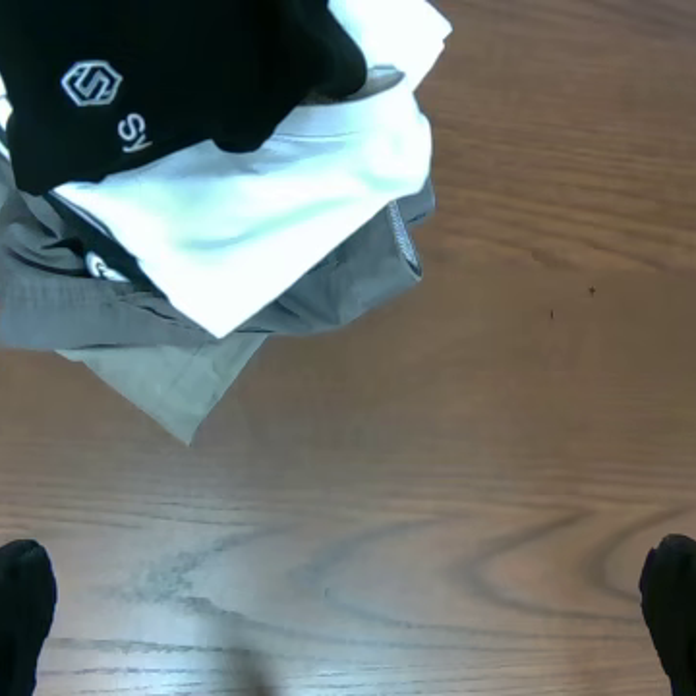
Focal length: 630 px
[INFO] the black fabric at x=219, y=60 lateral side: left
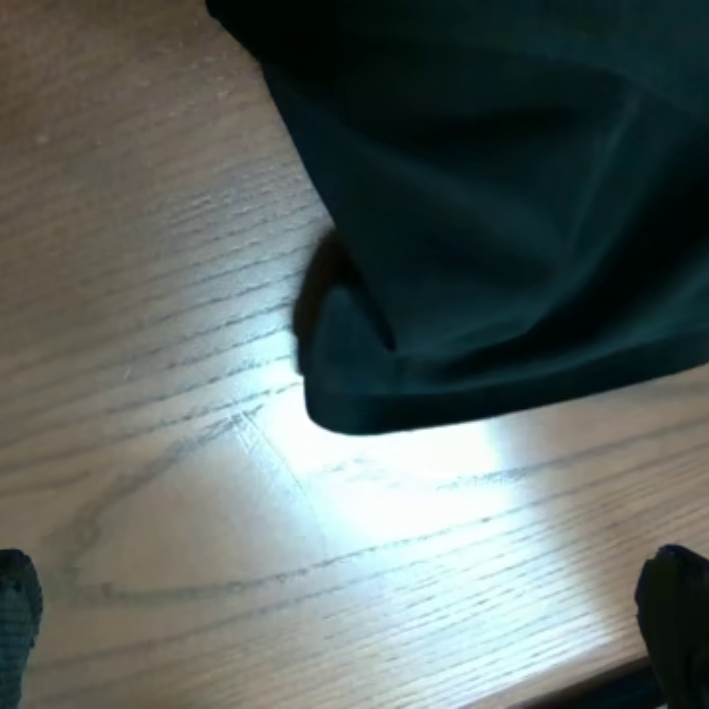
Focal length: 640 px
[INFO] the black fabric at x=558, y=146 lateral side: right
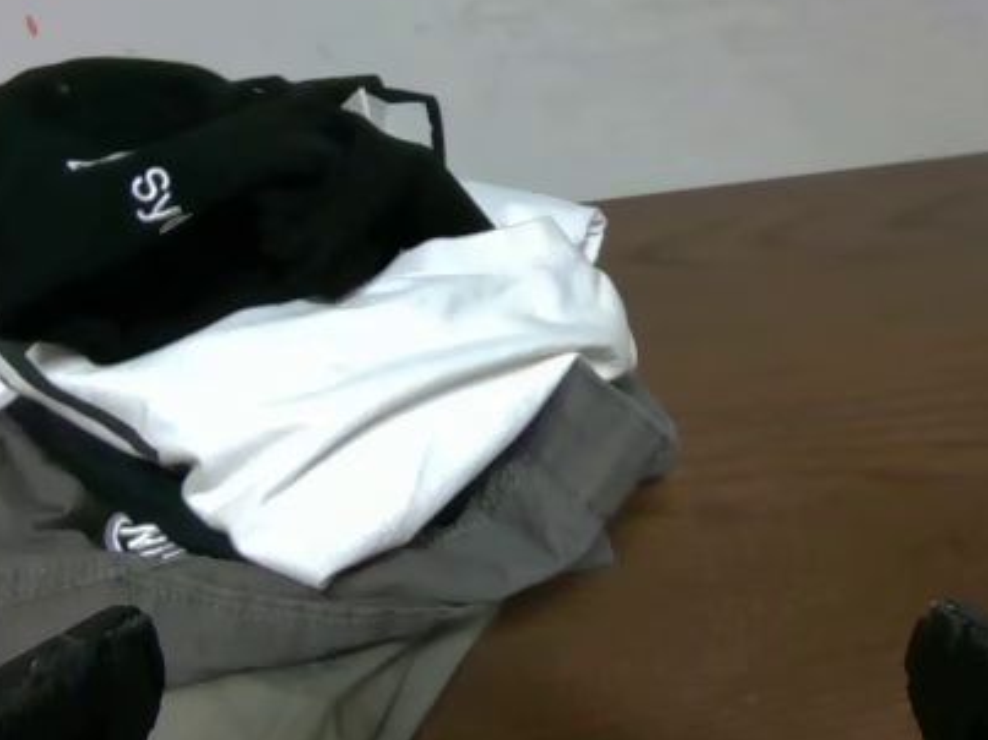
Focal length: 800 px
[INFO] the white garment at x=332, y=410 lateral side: left
